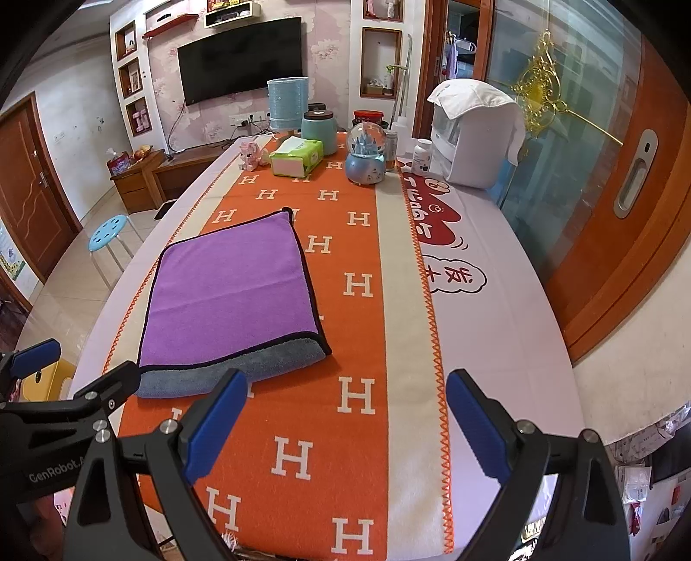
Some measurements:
What's the camera depth reading for the spot at pixel (398, 219) (millimetres)? Roughly is fine.
=> The spot at pixel (398, 219) sits about 524 mm away.
Is the spot at pixel (465, 424) or is the spot at pixel (191, 363) the farther one from the camera?
=> The spot at pixel (191, 363), it's more distant.
Find the depth of the spot at pixel (494, 245). Answer in millimetres. Roughly is fine.
=> Looks like 491 mm.
Work out whether the spot at pixel (443, 442) or the spot at pixel (179, 190) is the more distant one.
=> My answer is the spot at pixel (179, 190).
Could you estimate how far the spot at pixel (247, 405) is from the camera (millimetres)? Roughly is fine.
=> That's 289 mm.
